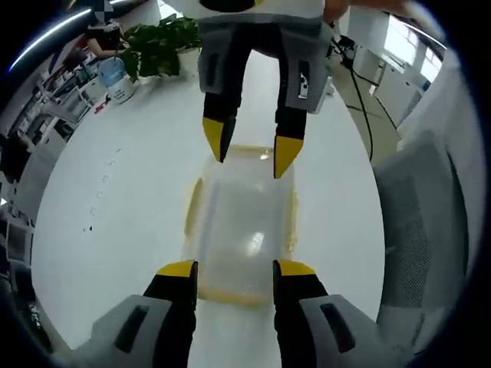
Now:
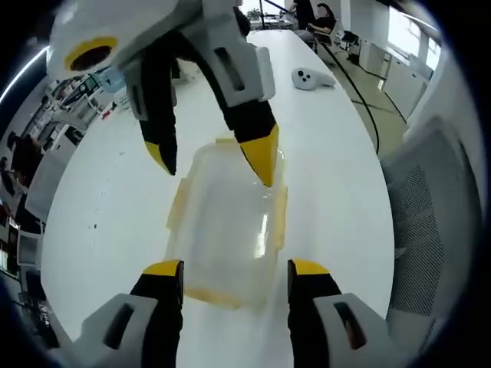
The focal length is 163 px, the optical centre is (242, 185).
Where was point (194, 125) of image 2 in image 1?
[197, 125]
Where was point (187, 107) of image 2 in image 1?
[189, 106]
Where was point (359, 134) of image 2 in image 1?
[355, 142]
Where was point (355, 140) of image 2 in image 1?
[352, 148]
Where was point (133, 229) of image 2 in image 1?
[136, 230]
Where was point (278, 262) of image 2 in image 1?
hidden
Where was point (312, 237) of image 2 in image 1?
[315, 236]
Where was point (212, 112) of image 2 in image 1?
hidden
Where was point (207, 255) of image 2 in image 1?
[218, 255]
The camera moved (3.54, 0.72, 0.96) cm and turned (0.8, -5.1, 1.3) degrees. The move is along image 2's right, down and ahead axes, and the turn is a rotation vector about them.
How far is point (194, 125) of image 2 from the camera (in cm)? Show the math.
In image 1: (197, 125)
Lens distortion: too large to triangulate
Estimated depth ~ 33.7 cm
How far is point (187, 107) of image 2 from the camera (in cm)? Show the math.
In image 1: (189, 106)
Lens distortion: too large to triangulate
Estimated depth ~ 38.2 cm
